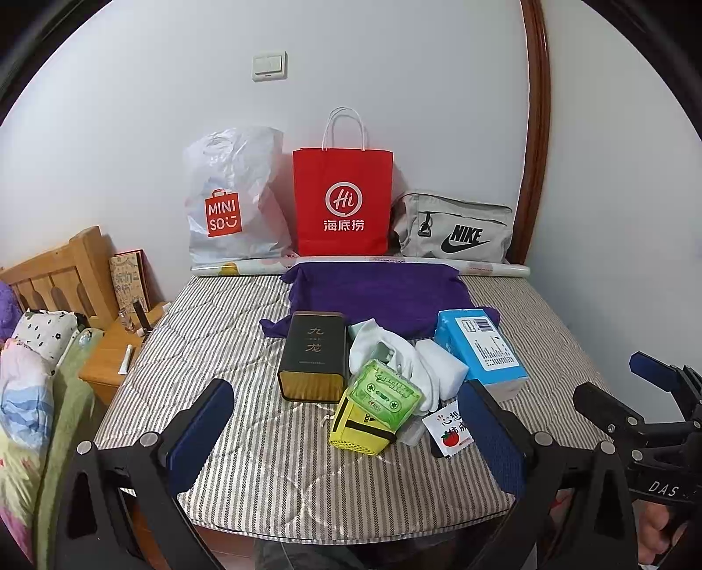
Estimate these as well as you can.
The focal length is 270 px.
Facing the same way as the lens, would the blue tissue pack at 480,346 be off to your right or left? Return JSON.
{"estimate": "right"}
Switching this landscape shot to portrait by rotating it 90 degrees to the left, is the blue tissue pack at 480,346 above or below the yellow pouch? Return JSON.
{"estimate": "above"}
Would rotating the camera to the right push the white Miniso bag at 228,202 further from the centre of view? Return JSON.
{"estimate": "yes"}
